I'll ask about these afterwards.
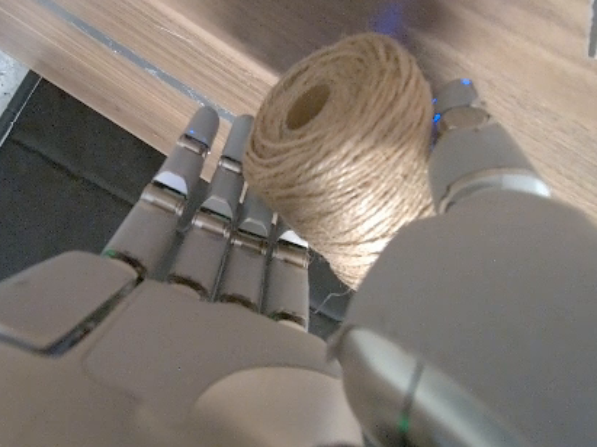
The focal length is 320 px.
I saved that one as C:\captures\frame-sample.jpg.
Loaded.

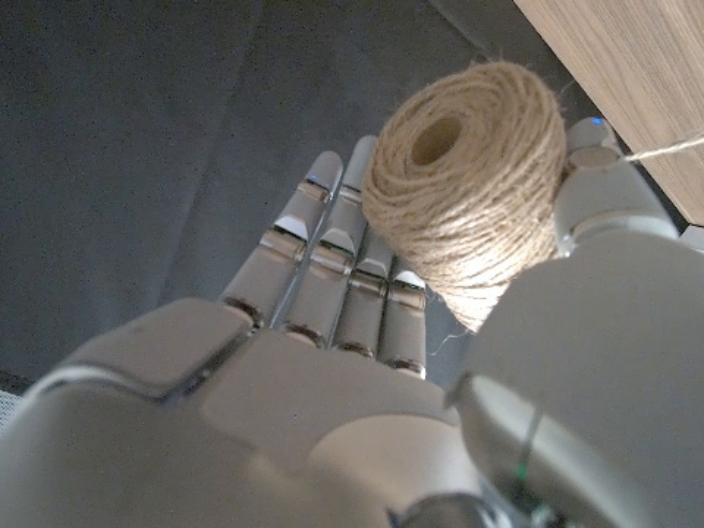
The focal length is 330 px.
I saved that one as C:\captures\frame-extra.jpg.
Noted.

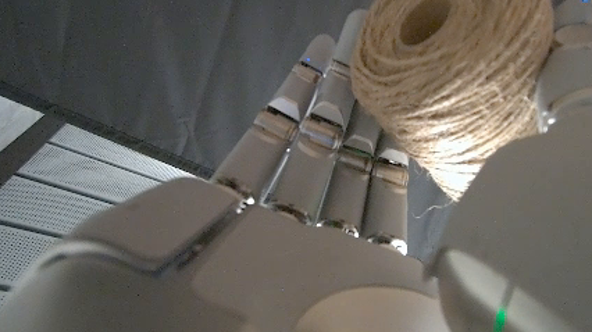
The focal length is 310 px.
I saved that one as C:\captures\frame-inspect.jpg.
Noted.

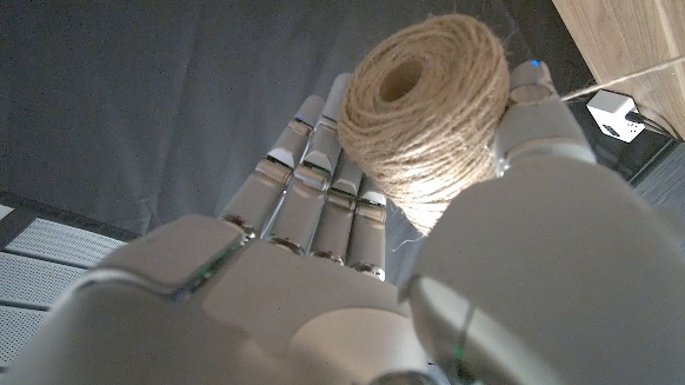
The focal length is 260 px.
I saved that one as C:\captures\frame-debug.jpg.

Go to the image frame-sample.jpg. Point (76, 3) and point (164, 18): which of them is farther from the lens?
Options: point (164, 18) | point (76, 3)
point (76, 3)
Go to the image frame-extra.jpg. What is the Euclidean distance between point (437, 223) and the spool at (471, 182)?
1.4 cm
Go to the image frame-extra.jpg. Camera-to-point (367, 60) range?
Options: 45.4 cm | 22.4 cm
45.4 cm
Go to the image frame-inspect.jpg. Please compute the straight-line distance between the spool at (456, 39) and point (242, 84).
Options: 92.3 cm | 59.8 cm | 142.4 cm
59.8 cm
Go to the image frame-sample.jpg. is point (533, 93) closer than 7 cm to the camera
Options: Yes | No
No
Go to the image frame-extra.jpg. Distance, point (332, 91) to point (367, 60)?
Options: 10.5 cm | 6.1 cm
6.1 cm
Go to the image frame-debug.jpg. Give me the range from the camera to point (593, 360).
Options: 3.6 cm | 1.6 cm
3.6 cm
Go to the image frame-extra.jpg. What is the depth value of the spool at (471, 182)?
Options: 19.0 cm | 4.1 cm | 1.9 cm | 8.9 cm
8.9 cm
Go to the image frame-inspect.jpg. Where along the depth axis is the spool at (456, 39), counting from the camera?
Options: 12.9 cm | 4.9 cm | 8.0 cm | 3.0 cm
8.0 cm
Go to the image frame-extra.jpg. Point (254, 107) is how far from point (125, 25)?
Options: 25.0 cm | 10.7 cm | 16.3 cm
16.3 cm
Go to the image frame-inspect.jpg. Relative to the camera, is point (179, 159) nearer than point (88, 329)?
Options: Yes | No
No
